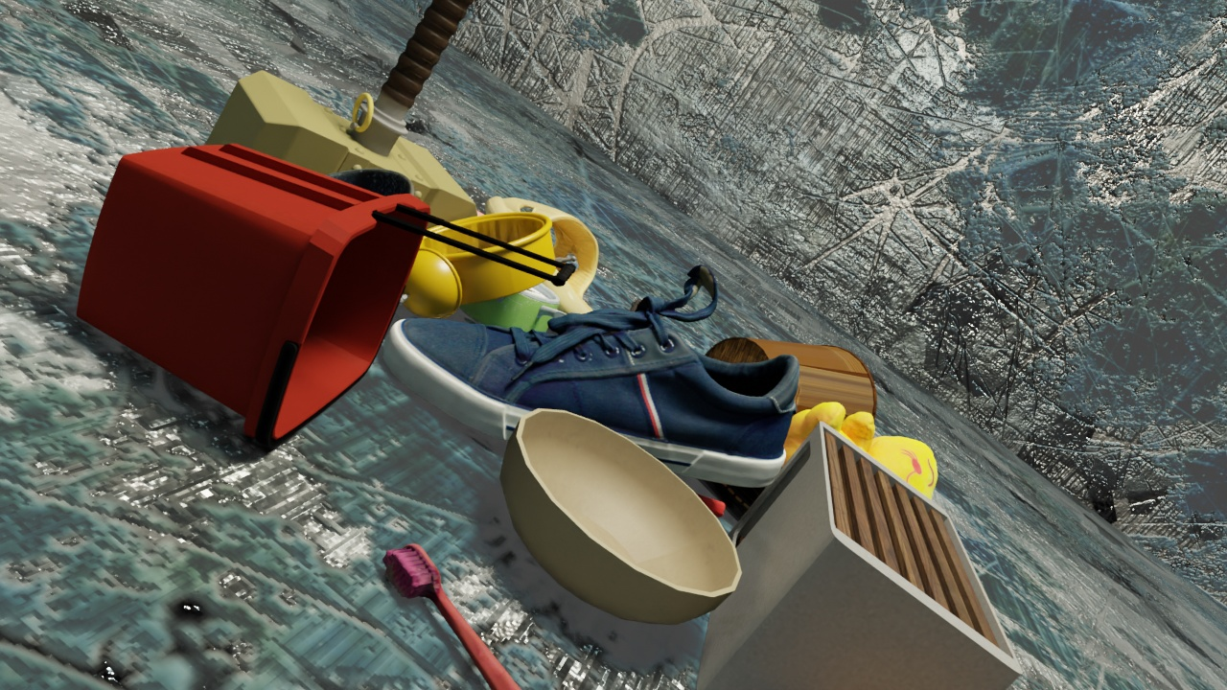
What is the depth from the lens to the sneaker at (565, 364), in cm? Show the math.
Opposite edges: (389, 327), (798, 387)
Real span across the view ~ 28.4 cm
Span in pixels = sqrt((798 - 389)**2 + (387 - 327)**2) = 413 px
Focal length ~ 880 px
Depth = focal length * real span / span in pixels = 880 * 28.4 / 413 = 60.5 cm
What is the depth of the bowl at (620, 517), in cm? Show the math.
Opposite edges: (508, 441), (728, 597)
Real span across the view ~ 15.4 cm
Span in pixels = sqrt((728 - 508)**2 + (597 - 441)**2) = 270 px
Depth = focal length * real span / span in pixels = 880 * 15.4 / 270 = 50.2 cm
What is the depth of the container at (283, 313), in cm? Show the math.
Opposite edges: (103, 203), (381, 345)
Real span across the view ~ 16.0 cm
Span in pixels = sqrt((381 - 103)**2 + (345 - 203)**2) = 312 px
Depth = focal length * real span / span in pixels = 880 * 16.0 / 312 = 45.1 cm
